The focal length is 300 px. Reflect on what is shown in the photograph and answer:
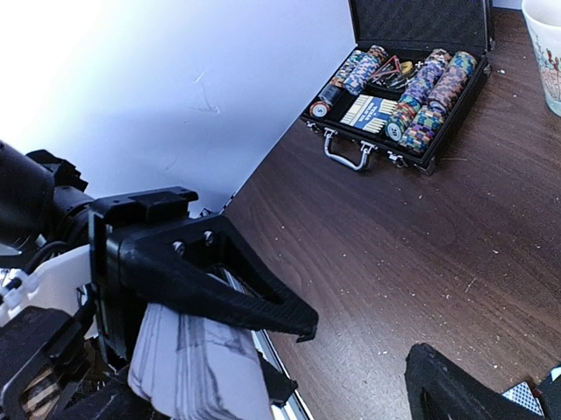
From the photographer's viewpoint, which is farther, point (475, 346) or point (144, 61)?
point (144, 61)

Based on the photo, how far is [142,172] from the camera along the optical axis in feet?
2.045

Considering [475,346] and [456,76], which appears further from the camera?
[456,76]

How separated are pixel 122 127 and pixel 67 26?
254 millimetres

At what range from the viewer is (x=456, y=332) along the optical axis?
0.248m

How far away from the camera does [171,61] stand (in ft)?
1.734

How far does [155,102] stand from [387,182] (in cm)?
48.2

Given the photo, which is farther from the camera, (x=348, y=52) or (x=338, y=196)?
(x=348, y=52)

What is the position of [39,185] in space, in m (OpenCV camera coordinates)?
(-0.139, -0.012, 0.129)

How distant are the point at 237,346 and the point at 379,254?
29.1 centimetres

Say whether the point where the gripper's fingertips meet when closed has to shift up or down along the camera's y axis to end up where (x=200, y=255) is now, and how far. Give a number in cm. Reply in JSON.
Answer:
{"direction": "up", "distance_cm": 3.3}

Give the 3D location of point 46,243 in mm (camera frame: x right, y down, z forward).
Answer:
(-144, 22, 140)

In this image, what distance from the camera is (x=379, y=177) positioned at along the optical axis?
16.00 inches

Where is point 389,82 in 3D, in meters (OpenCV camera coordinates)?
(0.175, -0.209, 0.447)

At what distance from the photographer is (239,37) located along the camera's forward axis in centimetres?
55.4

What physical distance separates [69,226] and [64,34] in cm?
53.2

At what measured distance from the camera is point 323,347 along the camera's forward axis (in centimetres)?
34.5

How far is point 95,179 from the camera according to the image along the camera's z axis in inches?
22.94

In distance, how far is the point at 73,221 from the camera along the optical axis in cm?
14.3

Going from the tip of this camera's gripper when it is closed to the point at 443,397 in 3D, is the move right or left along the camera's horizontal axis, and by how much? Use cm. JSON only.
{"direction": "right", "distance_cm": 4.4}

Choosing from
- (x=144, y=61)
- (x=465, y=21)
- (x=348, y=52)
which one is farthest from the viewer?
(x=348, y=52)

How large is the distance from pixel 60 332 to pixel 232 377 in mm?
63

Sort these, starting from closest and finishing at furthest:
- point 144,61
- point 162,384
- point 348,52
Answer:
point 162,384 → point 144,61 → point 348,52

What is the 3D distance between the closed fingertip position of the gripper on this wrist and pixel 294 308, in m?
0.027

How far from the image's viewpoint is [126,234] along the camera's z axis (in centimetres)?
10.6

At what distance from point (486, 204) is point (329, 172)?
259mm

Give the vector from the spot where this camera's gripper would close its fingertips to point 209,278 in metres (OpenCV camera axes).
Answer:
(-0.030, -0.028, 0.017)
